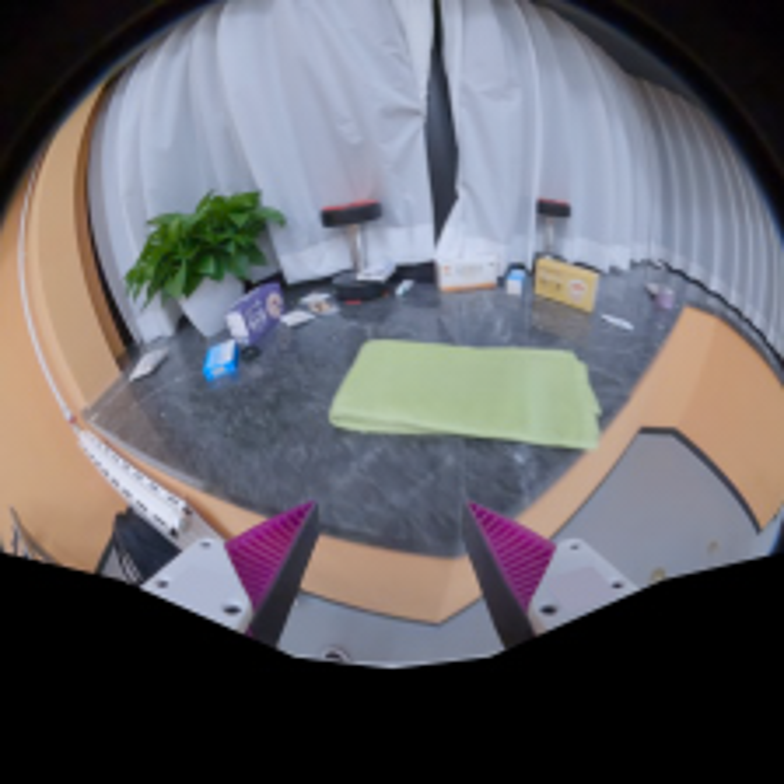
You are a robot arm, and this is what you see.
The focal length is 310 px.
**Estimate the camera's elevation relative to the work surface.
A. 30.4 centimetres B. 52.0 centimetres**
A

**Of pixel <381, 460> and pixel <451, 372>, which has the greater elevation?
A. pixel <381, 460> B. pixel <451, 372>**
B

